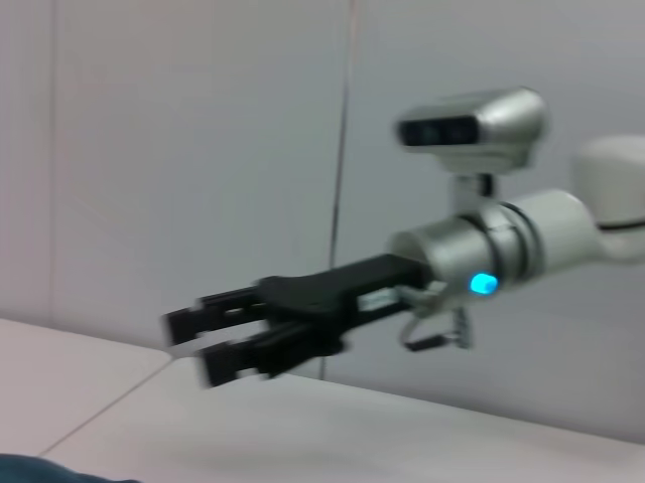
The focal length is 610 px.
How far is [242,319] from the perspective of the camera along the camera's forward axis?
486 mm

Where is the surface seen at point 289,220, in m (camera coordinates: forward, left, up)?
(0.765, 0.033, 0.031)

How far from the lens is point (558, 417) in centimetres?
72.6

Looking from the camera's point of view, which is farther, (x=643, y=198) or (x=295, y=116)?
(x=295, y=116)

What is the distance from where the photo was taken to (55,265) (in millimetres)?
850

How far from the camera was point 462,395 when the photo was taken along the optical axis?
75.0 centimetres

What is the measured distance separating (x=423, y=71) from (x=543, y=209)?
282mm

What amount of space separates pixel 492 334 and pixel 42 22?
68.6 cm

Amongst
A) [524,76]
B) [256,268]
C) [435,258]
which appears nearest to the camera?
[435,258]

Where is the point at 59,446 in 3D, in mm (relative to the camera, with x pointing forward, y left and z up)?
(563, 232, -182)

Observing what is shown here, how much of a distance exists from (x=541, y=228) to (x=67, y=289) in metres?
0.644

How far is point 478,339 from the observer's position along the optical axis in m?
0.739

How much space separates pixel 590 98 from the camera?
670 millimetres

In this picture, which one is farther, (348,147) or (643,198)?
(348,147)

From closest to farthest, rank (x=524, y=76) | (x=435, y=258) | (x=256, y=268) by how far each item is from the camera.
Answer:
(x=435, y=258)
(x=524, y=76)
(x=256, y=268)

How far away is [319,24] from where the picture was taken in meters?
0.719

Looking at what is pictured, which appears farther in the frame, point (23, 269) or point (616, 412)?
point (23, 269)

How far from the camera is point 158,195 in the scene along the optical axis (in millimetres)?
800

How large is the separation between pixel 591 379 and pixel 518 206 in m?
0.334

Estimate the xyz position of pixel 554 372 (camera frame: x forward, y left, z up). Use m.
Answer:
(0.722, -0.278, -0.149)

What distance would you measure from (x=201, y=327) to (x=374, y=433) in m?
0.262

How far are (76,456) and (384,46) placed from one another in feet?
1.743

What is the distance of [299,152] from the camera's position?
0.748 metres
